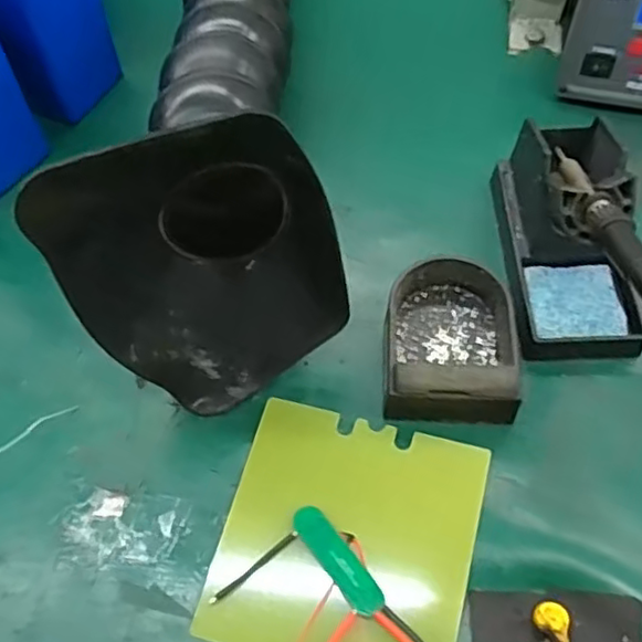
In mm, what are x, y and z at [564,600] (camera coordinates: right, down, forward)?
(125, 144, 357)

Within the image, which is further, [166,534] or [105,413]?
[105,413]

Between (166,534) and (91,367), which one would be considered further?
(91,367)

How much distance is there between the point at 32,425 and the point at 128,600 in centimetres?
12.3

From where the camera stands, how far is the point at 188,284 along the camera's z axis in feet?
1.264

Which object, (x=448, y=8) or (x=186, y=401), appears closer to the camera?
(x=186, y=401)

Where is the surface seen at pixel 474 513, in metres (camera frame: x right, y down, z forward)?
(0.084, 0.105, 0.380)

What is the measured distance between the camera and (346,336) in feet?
1.494

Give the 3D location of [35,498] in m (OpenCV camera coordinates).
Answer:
(-0.164, 0.102, 0.389)

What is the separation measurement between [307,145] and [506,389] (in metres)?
0.237

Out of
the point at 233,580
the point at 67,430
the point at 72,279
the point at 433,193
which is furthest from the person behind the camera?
the point at 433,193

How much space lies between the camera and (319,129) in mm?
525

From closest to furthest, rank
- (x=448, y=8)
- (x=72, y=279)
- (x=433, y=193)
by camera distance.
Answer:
1. (x=72, y=279)
2. (x=433, y=193)
3. (x=448, y=8)

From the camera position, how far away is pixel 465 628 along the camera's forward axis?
35.2 cm

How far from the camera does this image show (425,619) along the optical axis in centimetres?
35.1

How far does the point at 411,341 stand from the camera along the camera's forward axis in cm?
44.1

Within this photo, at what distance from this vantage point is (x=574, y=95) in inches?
21.73

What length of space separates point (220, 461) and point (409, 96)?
0.327 metres

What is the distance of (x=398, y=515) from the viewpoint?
0.382 metres

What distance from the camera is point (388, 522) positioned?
0.379 m

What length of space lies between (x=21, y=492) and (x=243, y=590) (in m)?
0.142

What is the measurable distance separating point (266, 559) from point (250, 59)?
0.958 ft

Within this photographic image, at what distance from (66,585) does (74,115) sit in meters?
0.335
